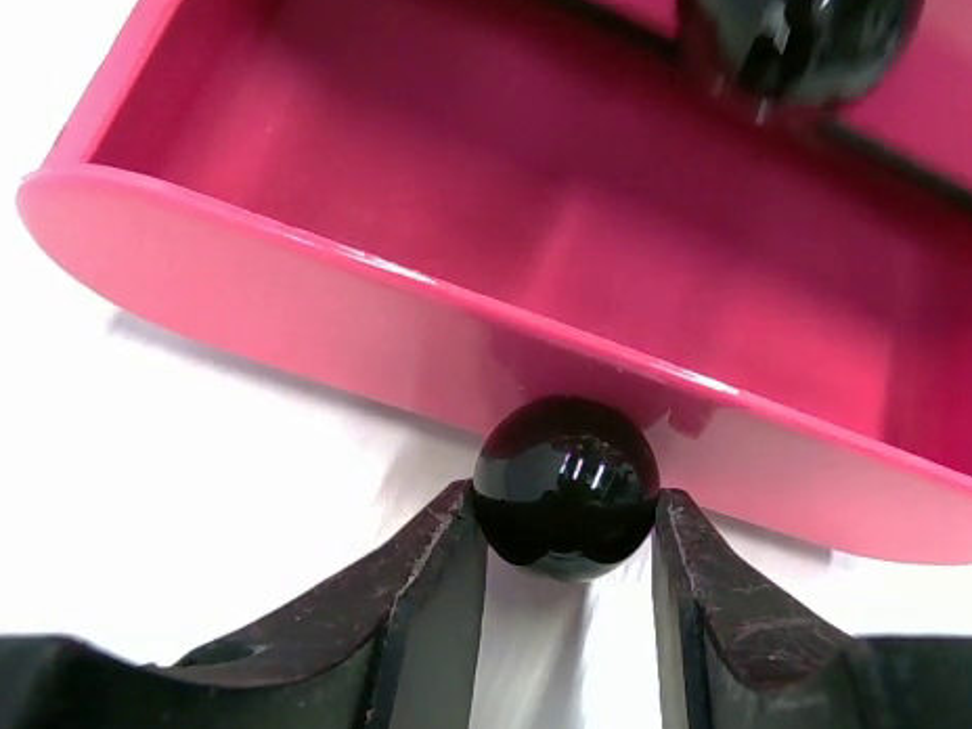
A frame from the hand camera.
The distance separating the smaller knob at pixel (566, 470) from the fingertips is 27 mm.
